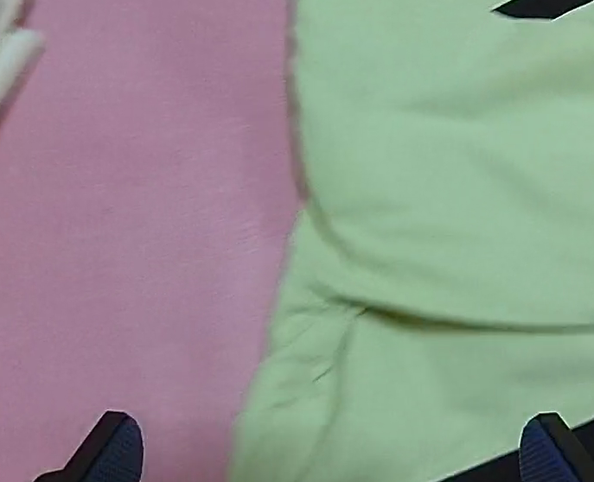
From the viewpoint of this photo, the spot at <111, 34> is 11.0 in away.
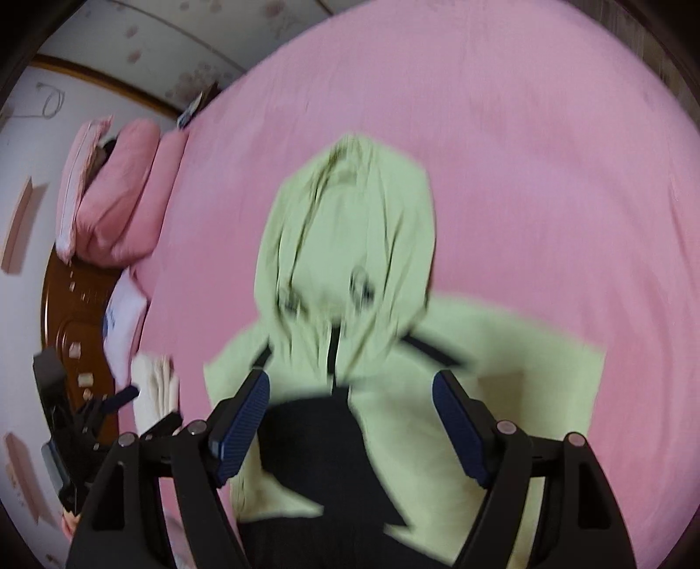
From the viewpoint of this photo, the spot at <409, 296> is 10.2 in away.
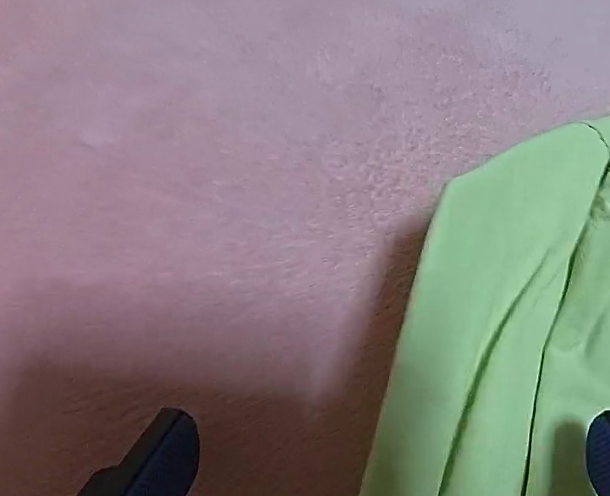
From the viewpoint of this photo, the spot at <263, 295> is 5.5 in away.
